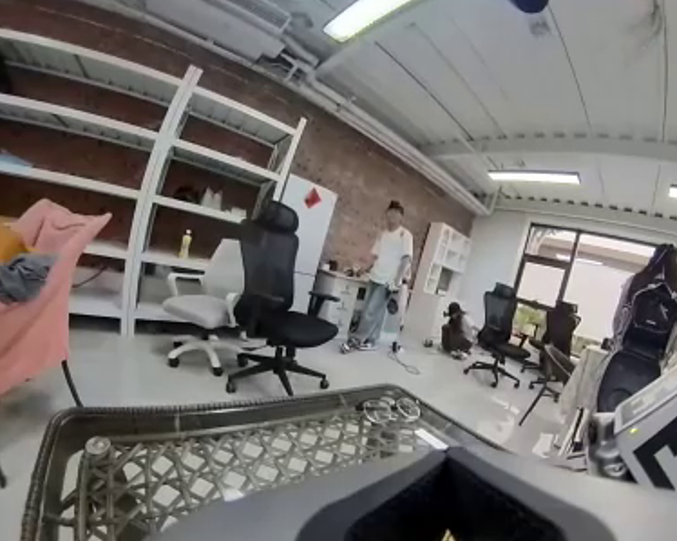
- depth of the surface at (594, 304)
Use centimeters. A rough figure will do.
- 257 cm.
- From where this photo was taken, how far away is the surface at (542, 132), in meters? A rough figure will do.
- 2.07 m.
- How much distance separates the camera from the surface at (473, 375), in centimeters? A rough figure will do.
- 239 cm.
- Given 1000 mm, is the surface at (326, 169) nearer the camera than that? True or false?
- False.
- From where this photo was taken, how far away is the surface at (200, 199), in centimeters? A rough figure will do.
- 212 cm.
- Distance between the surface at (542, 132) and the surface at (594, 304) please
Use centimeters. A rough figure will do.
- 245 cm.
